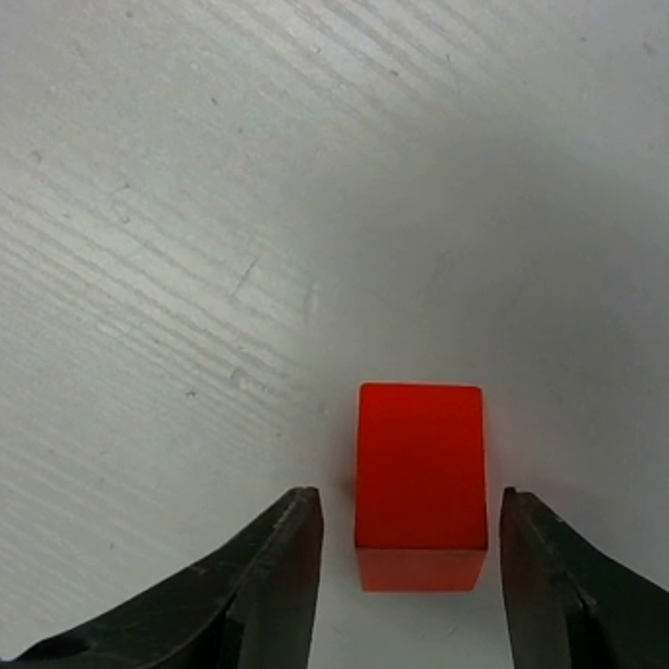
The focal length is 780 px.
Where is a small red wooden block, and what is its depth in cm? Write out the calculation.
Position in the image: (420, 534)
Edge pixels: (358, 486), (485, 486)
Apparent size = 485 - 358 = 127 px
Real size ≈ 2.4 cm
Depth = focal length × real size / apparent size = 780 × 2.4 / 127 = 14.7 cm
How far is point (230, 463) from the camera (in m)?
0.16
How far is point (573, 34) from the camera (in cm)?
13.7
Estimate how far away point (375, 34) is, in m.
0.14
